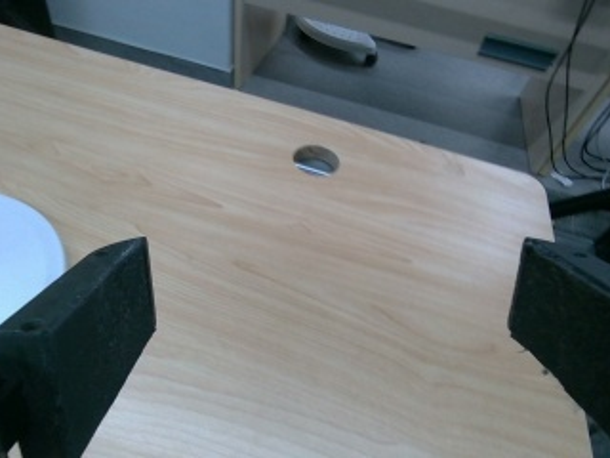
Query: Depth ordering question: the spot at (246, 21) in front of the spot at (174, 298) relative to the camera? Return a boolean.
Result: false
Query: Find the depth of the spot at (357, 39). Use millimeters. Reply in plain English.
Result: Roughly 1809 mm from the viewpoint.
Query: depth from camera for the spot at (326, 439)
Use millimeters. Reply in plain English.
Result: Roughly 258 mm.
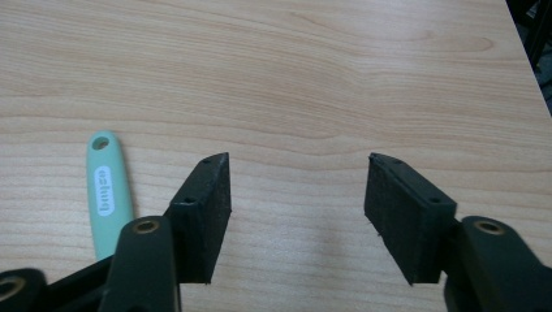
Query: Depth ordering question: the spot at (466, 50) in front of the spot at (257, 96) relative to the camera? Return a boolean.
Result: false
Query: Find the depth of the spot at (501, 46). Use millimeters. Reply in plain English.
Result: Roughly 192 mm from the viewpoint.
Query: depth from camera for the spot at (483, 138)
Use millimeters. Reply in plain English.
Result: Roughly 157 mm.
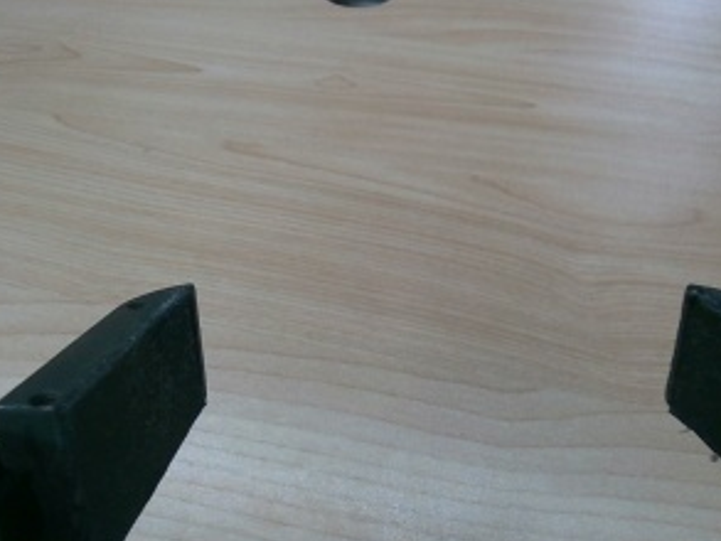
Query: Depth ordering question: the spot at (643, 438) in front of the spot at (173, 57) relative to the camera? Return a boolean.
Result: true
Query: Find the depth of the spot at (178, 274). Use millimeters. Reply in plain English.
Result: Roughly 212 mm from the viewpoint.
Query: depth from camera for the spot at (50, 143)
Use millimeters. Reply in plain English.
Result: Roughly 260 mm.
